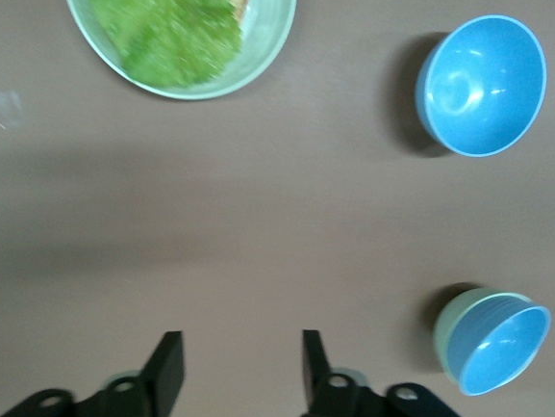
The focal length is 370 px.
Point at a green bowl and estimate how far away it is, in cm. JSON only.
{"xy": [270, 9], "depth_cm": 35.8}
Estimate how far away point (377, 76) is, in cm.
40.1
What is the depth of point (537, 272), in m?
0.508
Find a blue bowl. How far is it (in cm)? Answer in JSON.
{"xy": [480, 91], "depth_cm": 41.8}
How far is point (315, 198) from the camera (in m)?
0.422
